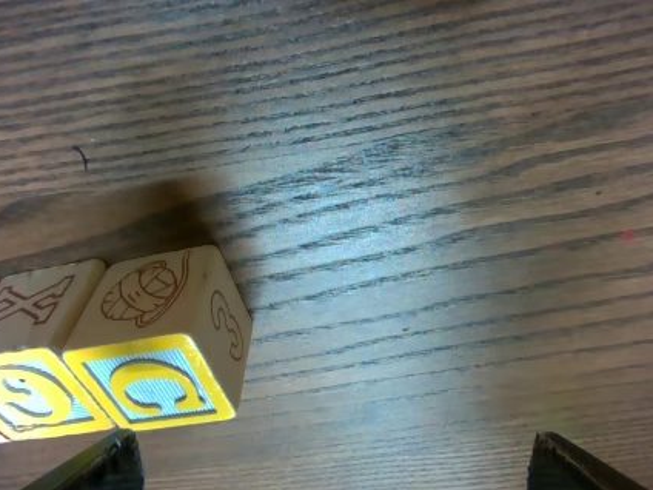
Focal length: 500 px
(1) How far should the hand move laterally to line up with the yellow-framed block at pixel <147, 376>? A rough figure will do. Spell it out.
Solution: four centimetres left
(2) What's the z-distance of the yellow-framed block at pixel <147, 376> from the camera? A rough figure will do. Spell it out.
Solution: eleven centimetres
